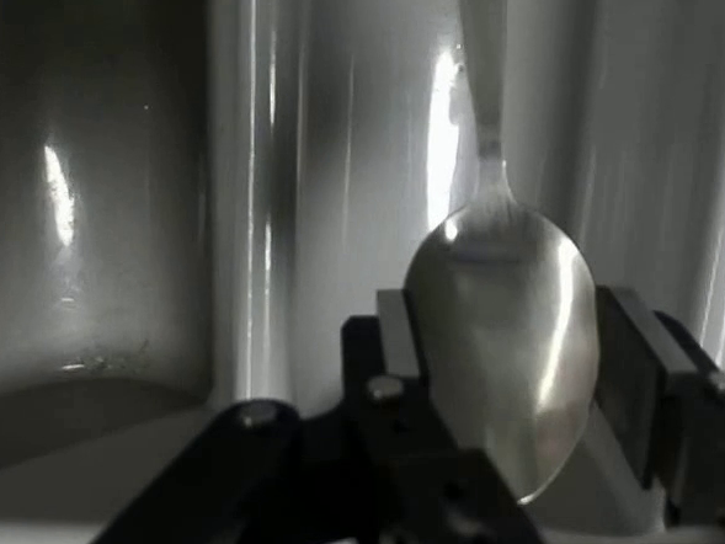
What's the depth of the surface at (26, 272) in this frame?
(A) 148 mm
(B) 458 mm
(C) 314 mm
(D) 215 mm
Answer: C
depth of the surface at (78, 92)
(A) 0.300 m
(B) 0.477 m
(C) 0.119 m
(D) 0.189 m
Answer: A
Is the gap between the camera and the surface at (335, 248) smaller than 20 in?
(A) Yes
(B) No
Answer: A
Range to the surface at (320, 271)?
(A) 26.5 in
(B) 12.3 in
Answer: B
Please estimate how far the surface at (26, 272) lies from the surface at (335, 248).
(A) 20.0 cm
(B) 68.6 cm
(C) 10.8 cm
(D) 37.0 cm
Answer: C
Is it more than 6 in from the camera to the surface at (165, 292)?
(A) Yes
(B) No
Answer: A
